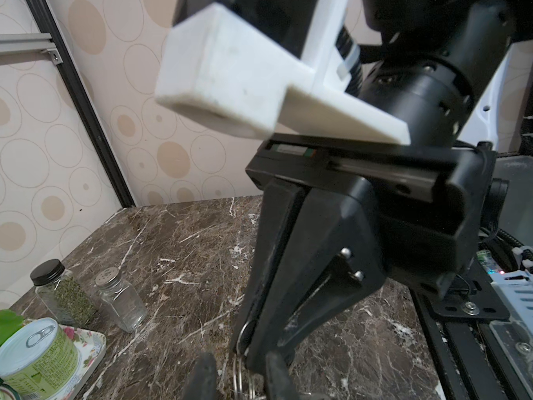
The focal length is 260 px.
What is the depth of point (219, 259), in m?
0.488
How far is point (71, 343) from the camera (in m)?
0.368
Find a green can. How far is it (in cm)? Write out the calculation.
Pixel: (36, 360)
Edge pixels: (13, 334), (60, 389)
Span in pixels = sqrt((60 - 13)^2 + (389 - 334)^2) = 72 px
True span ≈ 9.2 cm
Distance = focal length * true span / span in pixels = 260 * 9.2 / 72 = 33.2 cm
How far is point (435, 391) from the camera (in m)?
0.249
